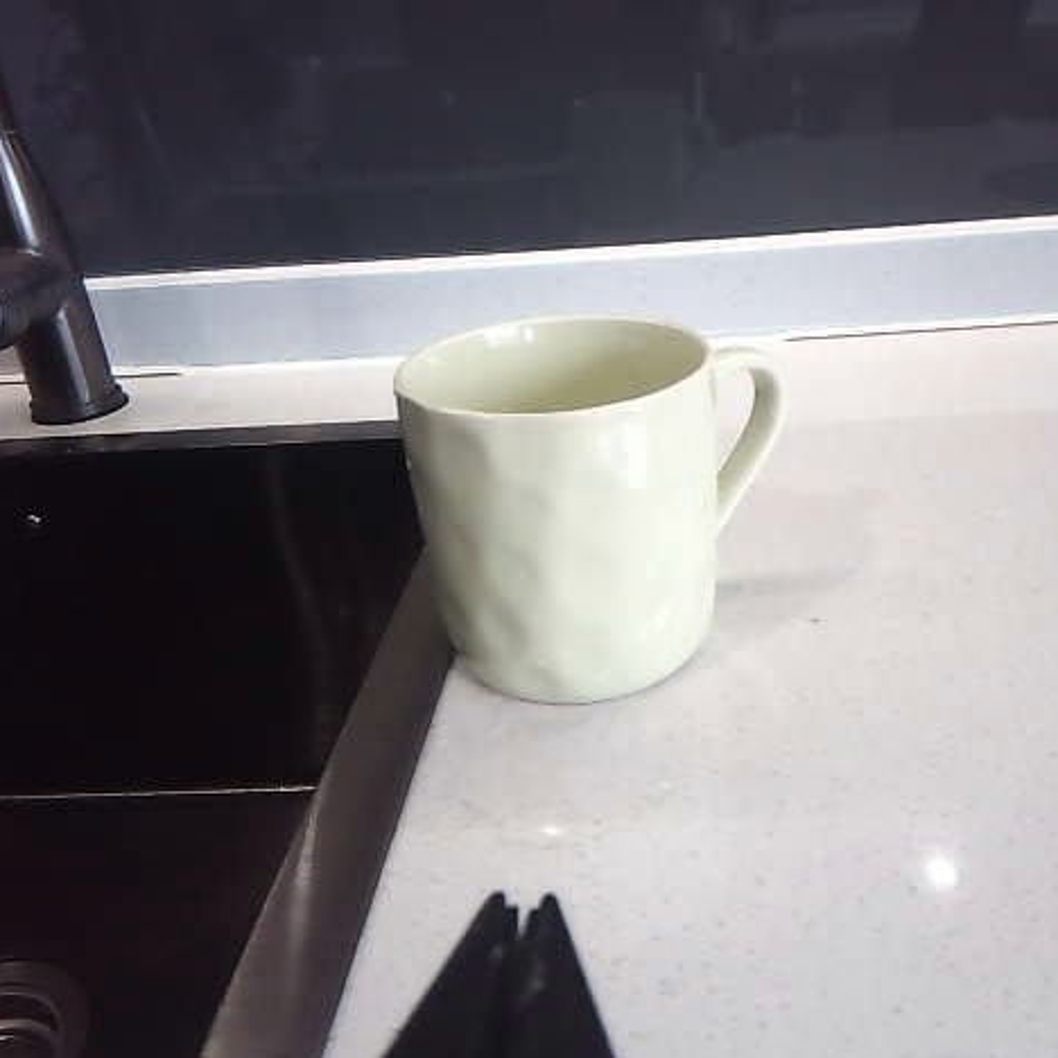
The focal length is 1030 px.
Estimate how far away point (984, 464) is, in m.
0.424
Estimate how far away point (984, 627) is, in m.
0.317
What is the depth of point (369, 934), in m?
0.226
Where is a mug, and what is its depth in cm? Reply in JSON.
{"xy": [566, 503], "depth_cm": 26.2}
